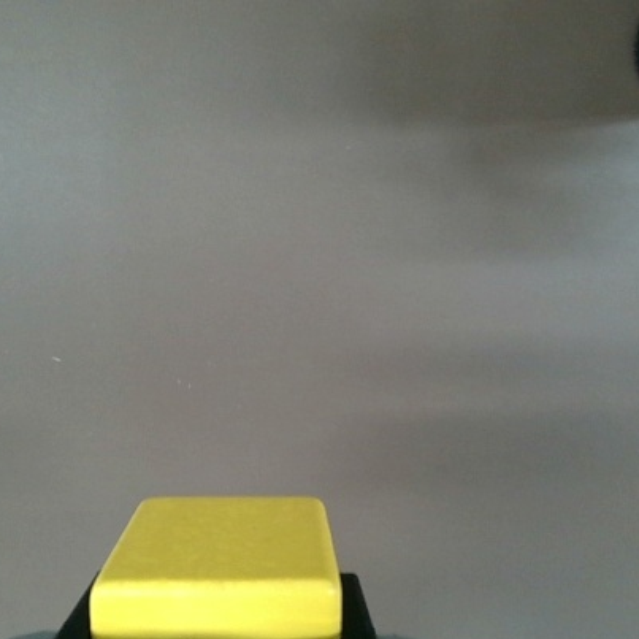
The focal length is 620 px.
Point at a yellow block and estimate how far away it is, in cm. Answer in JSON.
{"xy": [216, 593], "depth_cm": 13.2}
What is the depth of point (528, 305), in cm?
50.7
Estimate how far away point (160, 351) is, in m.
0.50
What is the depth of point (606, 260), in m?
0.50
